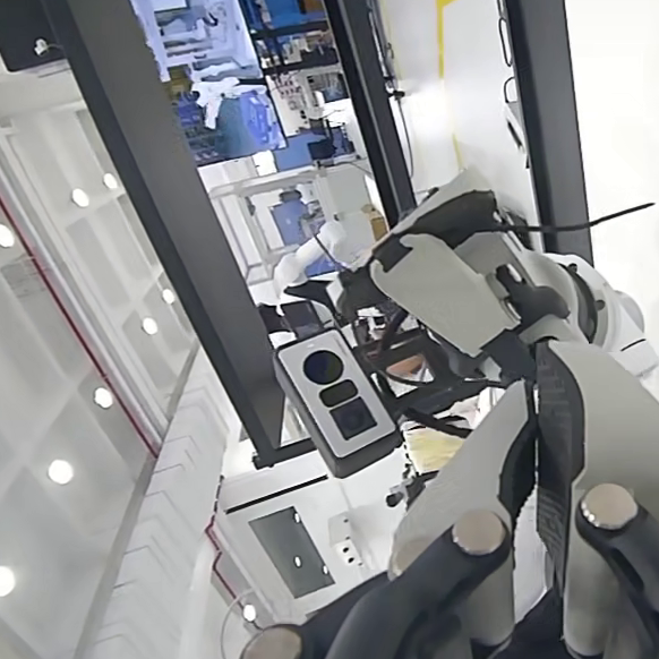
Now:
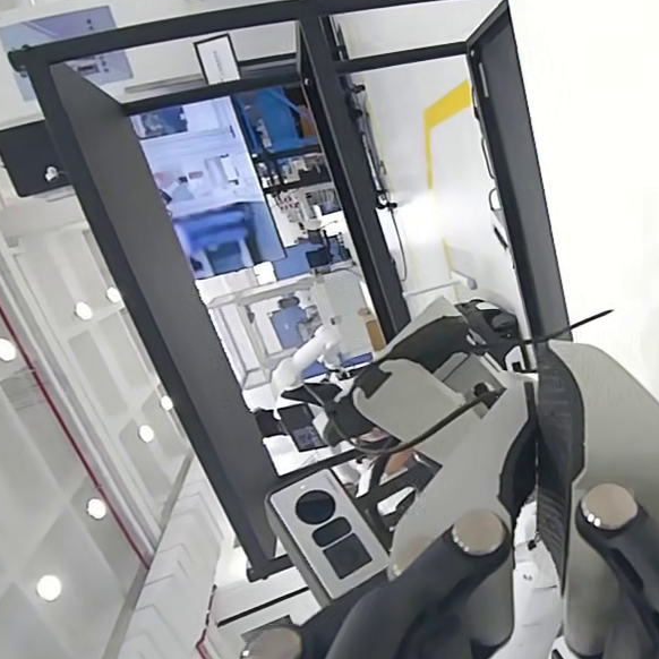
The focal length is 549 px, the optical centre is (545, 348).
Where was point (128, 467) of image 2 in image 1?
[133, 358]
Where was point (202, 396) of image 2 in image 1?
[206, 287]
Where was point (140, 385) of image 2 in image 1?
[141, 277]
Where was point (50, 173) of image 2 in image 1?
[40, 47]
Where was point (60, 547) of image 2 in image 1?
[69, 433]
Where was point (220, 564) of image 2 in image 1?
[226, 456]
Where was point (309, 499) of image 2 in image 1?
[317, 359]
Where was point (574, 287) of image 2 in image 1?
[592, 181]
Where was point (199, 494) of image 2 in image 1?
[205, 388]
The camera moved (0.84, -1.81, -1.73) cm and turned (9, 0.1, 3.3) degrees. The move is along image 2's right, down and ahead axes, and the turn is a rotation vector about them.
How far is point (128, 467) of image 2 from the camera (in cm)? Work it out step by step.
Match in image 1: (133, 358)
Lens distortion: small
Without the rotation = (133, 358) rotated by (-9, -0.1, -3.3) degrees = (127, 470)
Disparity in y = 470 − 467 = 3 px, too small to triangulate
Depth ≈ 414.0 cm
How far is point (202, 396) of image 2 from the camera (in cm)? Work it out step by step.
Match in image 1: (206, 287)
Lens distortion: small
Without the rotation = (206, 287) rotated by (-9, -0.1, -3.3) degrees = (205, 393)
Disparity in x = 205 − 202 = 3 px, too small to triangulate
Depth ≈ 75.5 cm
